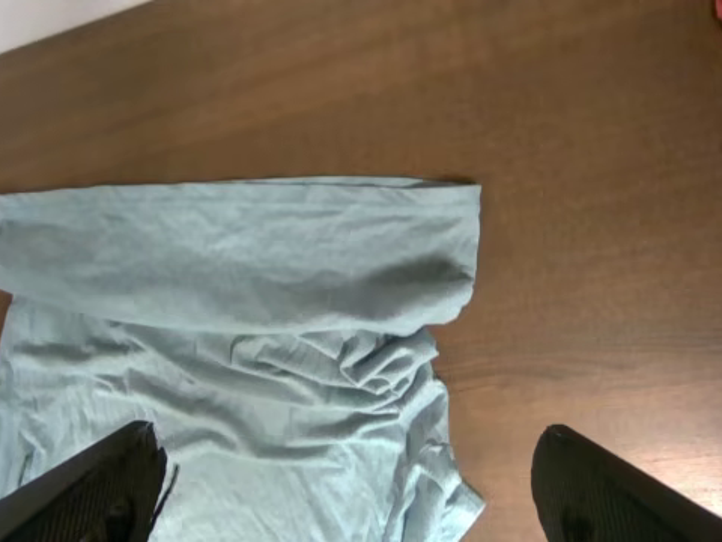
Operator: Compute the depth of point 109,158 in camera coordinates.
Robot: about 47.8 centimeters
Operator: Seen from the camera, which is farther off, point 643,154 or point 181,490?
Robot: point 181,490
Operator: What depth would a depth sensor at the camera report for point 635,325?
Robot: about 39.4 centimeters
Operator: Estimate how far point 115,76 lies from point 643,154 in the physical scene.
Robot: about 49.1 centimeters
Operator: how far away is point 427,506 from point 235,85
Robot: about 41.8 centimeters
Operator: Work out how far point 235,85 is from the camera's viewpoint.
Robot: about 45.7 centimeters
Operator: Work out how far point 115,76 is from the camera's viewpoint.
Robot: about 47.9 centimeters
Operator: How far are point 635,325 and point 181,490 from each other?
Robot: about 42.8 centimeters
